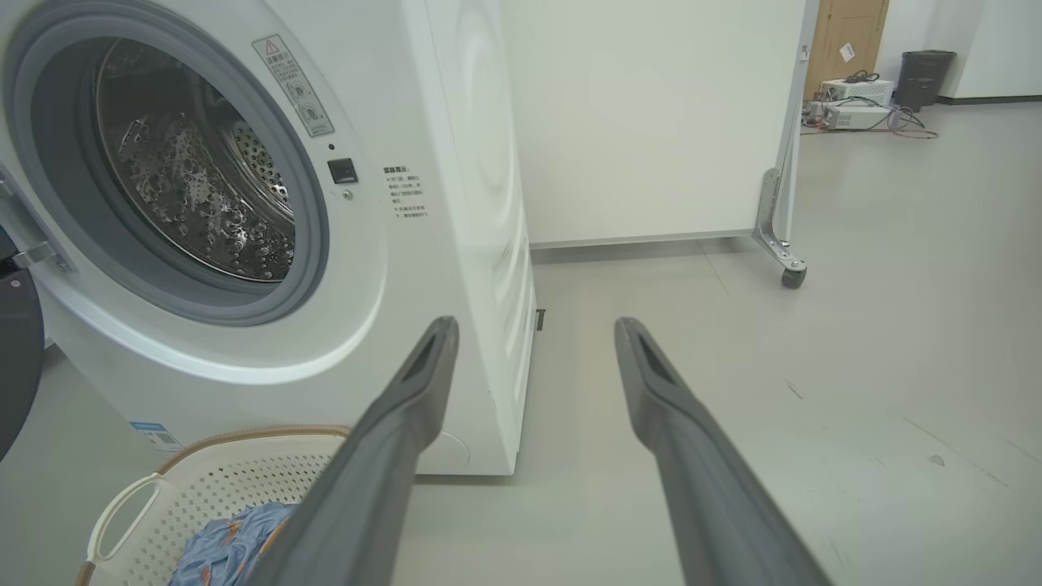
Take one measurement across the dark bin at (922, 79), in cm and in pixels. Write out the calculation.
True span ≈ 22.6 cm
Endpoints: (899, 75), (941, 83)
Span in pixels = √((941 - 899)² + (83 - 75)²) = 43 px
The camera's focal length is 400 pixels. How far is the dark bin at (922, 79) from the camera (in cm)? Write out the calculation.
Distance from the camera = focal length × true span / span in pixels = 400 × 22.6 / 43 = 210.2 cm
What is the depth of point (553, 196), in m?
1.002
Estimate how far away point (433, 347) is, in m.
0.101
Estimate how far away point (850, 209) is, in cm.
119.7
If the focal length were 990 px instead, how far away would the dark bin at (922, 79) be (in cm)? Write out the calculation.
Distance from the camera = focal length × true span / span in pixels = 990 × 22.6 / 43 = 520.3 cm
